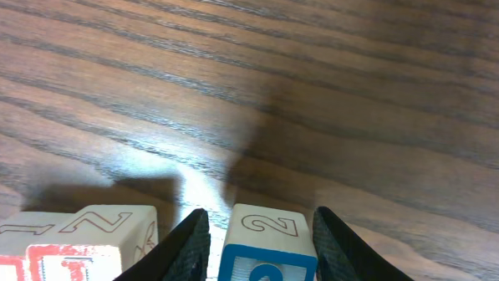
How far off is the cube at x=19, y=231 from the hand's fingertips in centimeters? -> 8.7 centimeters
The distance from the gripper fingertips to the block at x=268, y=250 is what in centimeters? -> 2.0 centimeters
